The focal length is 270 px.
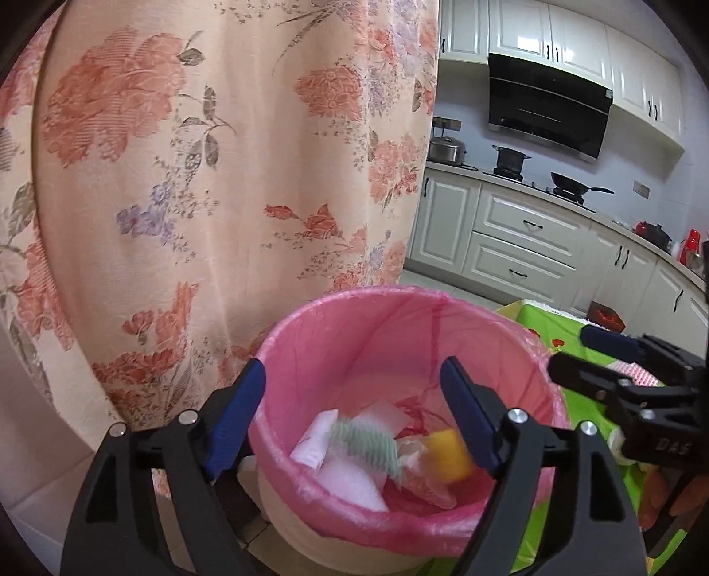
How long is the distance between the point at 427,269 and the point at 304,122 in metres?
1.723

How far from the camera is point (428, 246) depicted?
1.786 meters

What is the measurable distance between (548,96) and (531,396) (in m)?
2.025

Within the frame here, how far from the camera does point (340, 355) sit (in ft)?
0.959

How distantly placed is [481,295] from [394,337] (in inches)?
64.08

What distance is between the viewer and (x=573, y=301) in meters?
1.322

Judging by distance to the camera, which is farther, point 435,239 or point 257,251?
point 435,239

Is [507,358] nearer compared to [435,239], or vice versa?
[507,358]

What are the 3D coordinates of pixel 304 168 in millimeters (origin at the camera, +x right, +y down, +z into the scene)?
(-53, -133, 272)

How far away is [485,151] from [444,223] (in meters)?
0.779

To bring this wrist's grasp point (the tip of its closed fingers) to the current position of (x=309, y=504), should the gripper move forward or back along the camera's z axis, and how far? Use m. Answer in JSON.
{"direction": "back", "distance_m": 0.033}

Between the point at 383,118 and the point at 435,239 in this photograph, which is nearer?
the point at 383,118

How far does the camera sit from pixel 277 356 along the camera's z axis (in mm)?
201

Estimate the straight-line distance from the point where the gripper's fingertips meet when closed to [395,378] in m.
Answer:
0.216

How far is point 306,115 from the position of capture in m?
0.241

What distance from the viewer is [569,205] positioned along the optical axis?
1.150 m

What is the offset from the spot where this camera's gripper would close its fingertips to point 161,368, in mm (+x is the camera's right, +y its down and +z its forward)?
(-147, 24, 36)

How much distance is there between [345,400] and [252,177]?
268mm

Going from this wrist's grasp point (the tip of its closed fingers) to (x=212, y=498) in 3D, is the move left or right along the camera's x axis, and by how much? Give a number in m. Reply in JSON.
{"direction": "left", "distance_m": 0.033}

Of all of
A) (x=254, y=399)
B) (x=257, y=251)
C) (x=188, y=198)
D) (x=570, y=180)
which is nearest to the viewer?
(x=254, y=399)

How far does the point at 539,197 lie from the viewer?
4.076 ft

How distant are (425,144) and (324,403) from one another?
532 millimetres

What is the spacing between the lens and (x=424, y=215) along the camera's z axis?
1.715 metres

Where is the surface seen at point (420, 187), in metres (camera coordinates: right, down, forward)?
(0.146, -0.228, 0.554)

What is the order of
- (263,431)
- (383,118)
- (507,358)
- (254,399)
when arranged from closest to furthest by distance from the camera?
(254,399) < (263,431) < (507,358) < (383,118)

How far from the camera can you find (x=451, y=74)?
5.094ft

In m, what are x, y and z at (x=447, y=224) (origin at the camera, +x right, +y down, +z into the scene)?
(0.605, -0.434, 1.650)
